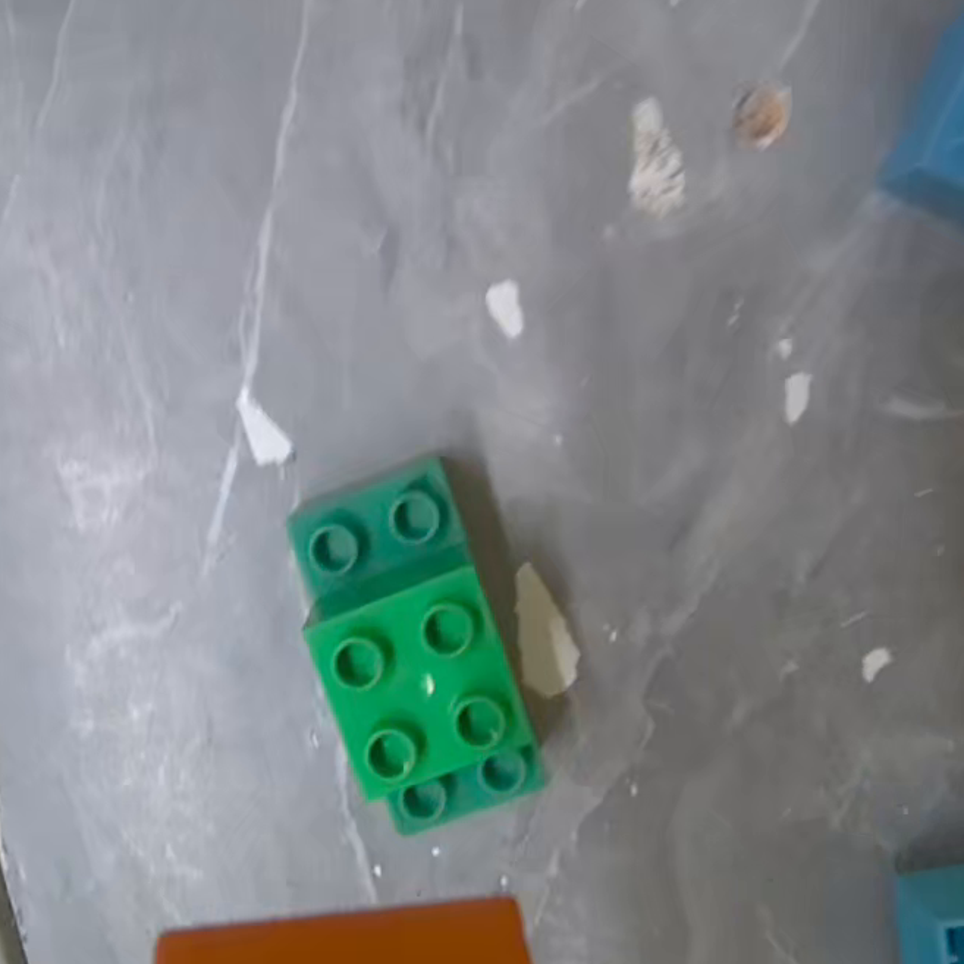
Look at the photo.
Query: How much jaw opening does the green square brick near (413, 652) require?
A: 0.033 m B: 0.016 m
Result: A
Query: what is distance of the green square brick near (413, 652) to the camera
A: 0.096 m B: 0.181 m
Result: B
